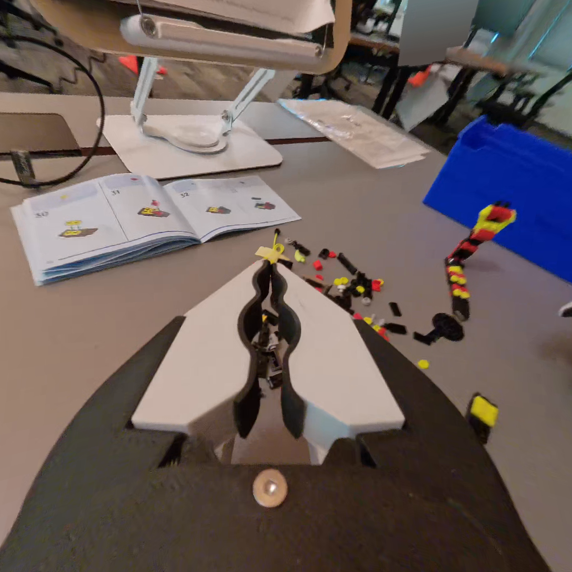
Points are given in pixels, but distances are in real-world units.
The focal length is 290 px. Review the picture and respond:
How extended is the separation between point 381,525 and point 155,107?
0.574 meters

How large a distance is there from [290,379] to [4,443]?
17.8 centimetres

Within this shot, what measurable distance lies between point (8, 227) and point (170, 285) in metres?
0.147

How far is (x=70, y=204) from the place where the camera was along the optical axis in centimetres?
25.6

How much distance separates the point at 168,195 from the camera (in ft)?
1.025

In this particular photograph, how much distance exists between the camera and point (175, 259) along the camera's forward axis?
10.30 inches

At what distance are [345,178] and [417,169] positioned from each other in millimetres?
196

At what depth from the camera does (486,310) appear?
12.93 inches

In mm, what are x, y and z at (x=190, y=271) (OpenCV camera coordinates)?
(-87, -12, 257)

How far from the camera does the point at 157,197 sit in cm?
28.6

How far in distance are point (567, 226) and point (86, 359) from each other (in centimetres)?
54.1

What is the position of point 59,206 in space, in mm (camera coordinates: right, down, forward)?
(-206, -72, 254)

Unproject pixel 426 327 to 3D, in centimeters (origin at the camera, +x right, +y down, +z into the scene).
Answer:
(13.6, 4.2, 28.5)

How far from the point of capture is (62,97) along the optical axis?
40.7 centimetres

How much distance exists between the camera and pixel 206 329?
90 mm

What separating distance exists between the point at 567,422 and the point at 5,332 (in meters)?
0.438

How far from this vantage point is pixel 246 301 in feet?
0.337

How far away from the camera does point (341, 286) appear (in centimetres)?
28.7

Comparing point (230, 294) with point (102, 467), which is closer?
point (102, 467)

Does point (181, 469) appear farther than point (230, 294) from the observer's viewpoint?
No
